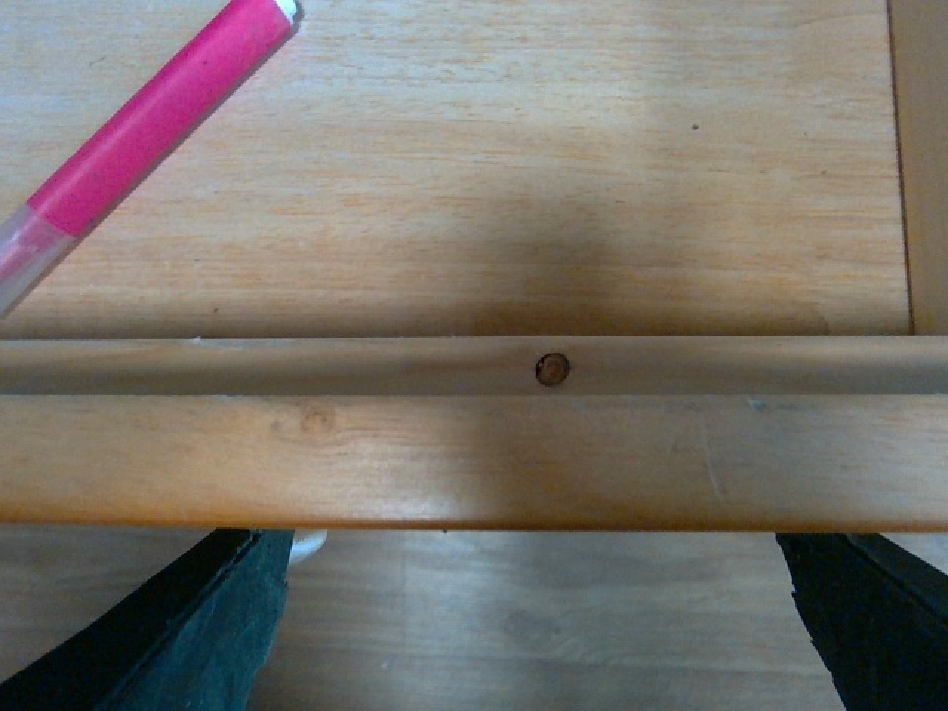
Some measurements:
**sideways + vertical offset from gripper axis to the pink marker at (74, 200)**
Left: 10.6 centimetres, up: 3.3 centimetres.

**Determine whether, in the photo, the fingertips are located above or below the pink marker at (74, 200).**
Below.

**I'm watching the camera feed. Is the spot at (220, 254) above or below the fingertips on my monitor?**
Above.

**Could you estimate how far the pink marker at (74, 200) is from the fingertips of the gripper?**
Roughly 12.9 centimetres.

